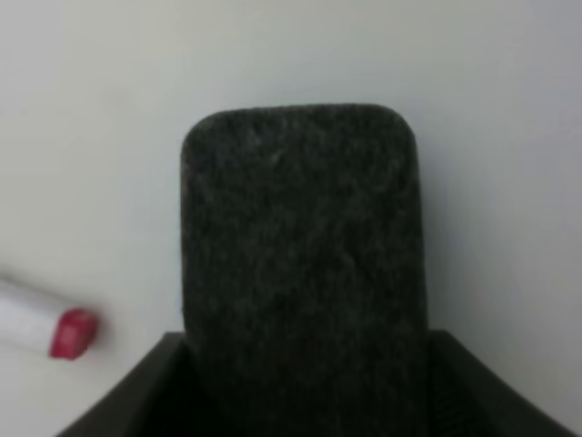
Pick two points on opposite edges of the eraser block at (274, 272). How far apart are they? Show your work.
Real size ≈ 4.9 cm
Edge pixels: (182, 275), (423, 269)
Size in the image = √((423 - 182)² + (275 - 269)²) = 241 px
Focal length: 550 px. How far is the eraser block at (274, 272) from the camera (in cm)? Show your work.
Depth = focal length × real size / size in the image = 550 × 4.9 / 241 = 11.2 cm
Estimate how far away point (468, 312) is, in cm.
14.6
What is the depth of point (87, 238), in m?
0.149
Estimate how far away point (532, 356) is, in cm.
14.5
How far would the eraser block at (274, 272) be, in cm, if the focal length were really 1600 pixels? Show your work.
Depth = focal length × real size / size in the image = 1600 × 4.9 / 241 = 32.5 cm
